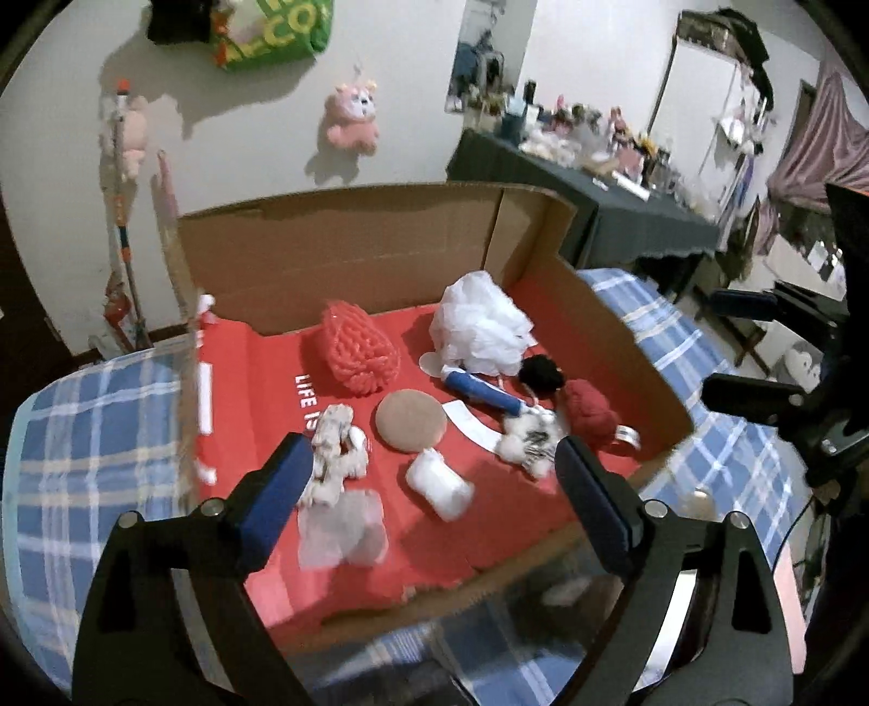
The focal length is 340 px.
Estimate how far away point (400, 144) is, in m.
1.029
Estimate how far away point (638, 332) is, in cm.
38.9
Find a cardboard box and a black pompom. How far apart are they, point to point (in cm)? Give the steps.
Cardboard box: at (381, 249), depth ≈ 28.2 cm
Black pompom: at (544, 378), depth ≈ 28.6 cm
Difference across the image ≈ 18.4 cm
Depth difference = 28.6 - 28.2 = 0.4 cm
Total distance = sqrt(difference across the image^2 + depth difference^2) = sqrt(18.4^2 + 0.4^2) = 18.4 cm
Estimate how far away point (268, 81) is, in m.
0.667
